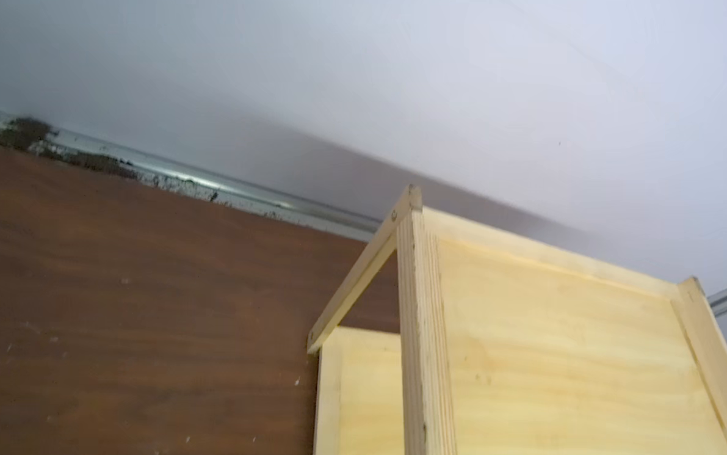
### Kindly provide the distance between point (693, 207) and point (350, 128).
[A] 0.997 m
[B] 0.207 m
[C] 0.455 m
C

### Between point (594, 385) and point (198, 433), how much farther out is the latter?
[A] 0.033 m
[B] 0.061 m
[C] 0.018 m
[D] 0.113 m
D

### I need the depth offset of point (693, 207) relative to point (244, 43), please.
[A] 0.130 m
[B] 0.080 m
B

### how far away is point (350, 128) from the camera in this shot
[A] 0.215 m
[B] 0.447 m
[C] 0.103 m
B

